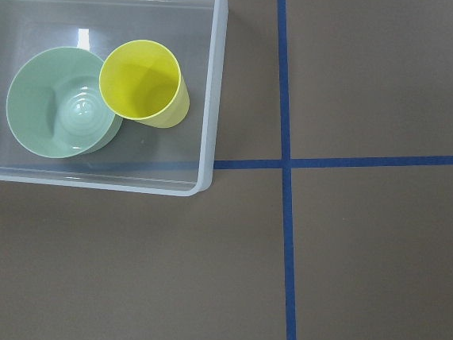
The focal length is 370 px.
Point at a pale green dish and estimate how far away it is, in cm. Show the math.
Pixel: (59, 116)
Opposite edges: (42, 53), (76, 154)
Apparent size = sqrt((76 - 42)^2 + (154 - 53)^2) = 107 px
Real size ≈ 11.4 cm
Distance from the camera = focal length * real size / apparent size = 370 * 11.4 / 107 = 39.4 cm
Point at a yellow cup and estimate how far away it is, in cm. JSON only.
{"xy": [143, 88], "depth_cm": 41.5}
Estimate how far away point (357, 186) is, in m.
0.401
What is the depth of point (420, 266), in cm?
38.7
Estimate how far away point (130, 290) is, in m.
0.395
